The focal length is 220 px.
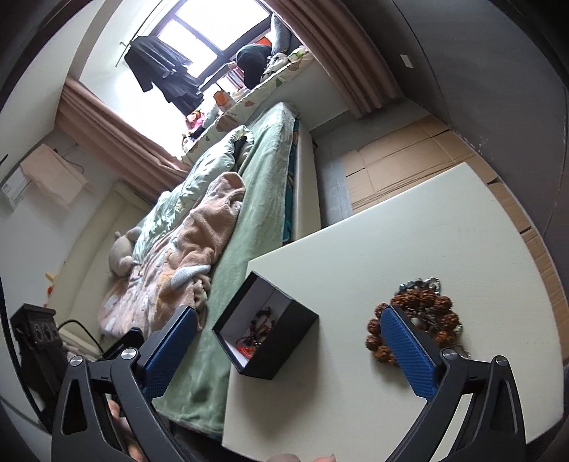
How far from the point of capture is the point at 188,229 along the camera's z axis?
0.594m

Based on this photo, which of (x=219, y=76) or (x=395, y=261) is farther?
(x=219, y=76)

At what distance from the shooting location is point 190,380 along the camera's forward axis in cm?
35.2

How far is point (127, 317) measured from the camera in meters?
0.822

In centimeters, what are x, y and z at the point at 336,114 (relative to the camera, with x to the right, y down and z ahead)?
(38.7, -102.8, 148.9)

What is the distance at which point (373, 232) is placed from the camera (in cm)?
29.2

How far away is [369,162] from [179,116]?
2284 millimetres

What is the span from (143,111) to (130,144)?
494mm

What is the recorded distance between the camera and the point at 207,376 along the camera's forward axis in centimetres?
33.1

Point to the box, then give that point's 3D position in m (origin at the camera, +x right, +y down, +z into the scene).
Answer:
(285, 341), at (-0.003, 0.120, 0.252)

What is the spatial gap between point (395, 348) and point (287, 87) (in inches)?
68.37

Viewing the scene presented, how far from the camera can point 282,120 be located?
1.083 m

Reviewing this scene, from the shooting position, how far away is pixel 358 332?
22.9 centimetres

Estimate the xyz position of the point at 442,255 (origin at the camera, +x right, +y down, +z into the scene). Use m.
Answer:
(0.177, 0.012, 0.205)

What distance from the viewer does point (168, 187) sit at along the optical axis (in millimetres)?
1980

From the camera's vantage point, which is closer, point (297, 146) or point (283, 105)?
point (297, 146)

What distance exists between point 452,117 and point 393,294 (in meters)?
1.079

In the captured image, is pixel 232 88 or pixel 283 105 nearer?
pixel 283 105
